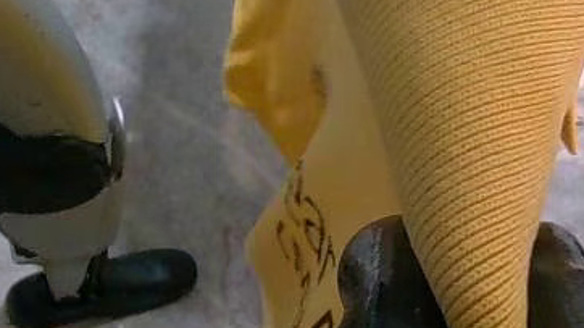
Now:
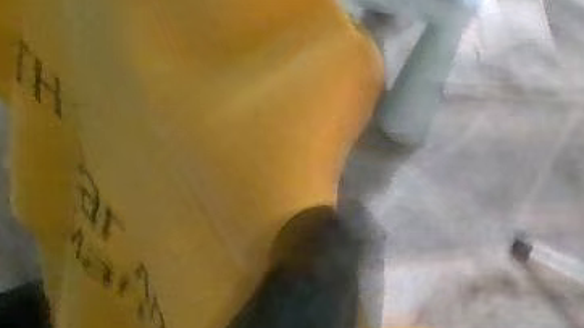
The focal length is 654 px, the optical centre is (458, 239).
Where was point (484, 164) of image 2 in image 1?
[571, 187]
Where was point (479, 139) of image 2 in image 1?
[569, 163]
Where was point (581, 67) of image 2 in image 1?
out of view
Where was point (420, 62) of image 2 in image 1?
hidden
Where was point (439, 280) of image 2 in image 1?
hidden
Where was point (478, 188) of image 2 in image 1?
[563, 210]
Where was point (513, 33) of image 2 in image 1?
out of view
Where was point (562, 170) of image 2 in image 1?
out of view
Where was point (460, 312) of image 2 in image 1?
out of view
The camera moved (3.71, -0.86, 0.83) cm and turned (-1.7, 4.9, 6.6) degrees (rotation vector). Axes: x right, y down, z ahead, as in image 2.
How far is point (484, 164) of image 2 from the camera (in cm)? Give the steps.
Same point in image 1: (571, 187)
Lens distortion: small
With the camera's turn undone = (571, 187) rotated by (1.7, -4.9, -6.6) degrees = (507, 159)
Parallax in x = 507 - 484 = 23 px
Pixels from centre = 507 - 458 = 49 px
Depth = (focal length * move right - pixels from centre * move ahead) / parallax = (654 * 3.71 - 49 * 0.83) / 23 = (2426.34 - 40.67) / 23 = 2385.67 / 23 = 103.7 cm
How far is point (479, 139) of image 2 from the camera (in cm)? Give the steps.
Same point in image 1: (569, 163)
Lens distortion: small
With the camera's turn undone = (569, 163) rotated by (1.7, -4.9, -6.6) degrees = (502, 135)
Parallax in x = 502 - 479 = 23 px
Pixels from centre = 502 - 458 = 44 px
Depth = (focal length * move right - pixels from centre * move ahead) / parallax = (654 * 3.71 - 44 * 0.83) / 23 = (2426.34 - 36.52) / 23 = 2389.82 / 23 = 103.9 cm
